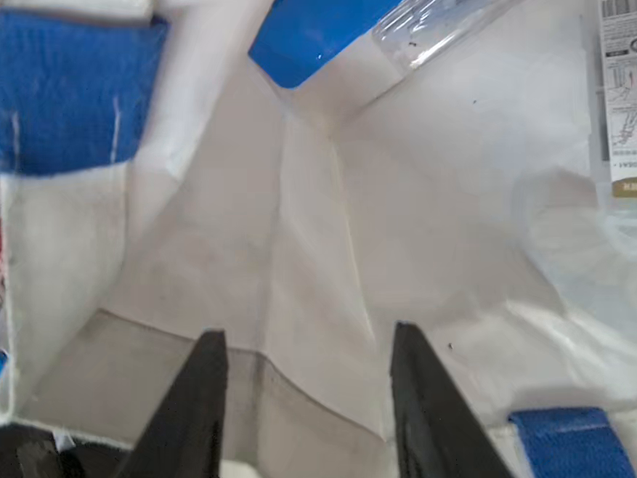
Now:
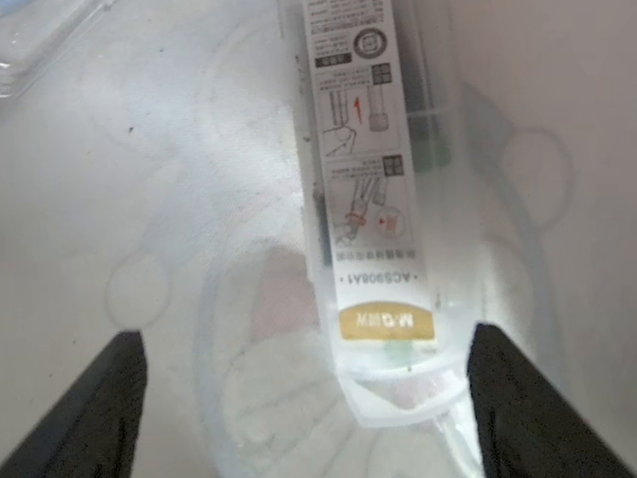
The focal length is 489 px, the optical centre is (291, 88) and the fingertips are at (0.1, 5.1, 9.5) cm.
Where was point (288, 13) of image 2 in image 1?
[588, 33]
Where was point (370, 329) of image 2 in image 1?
[632, 191]
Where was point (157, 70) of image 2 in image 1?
[496, 71]
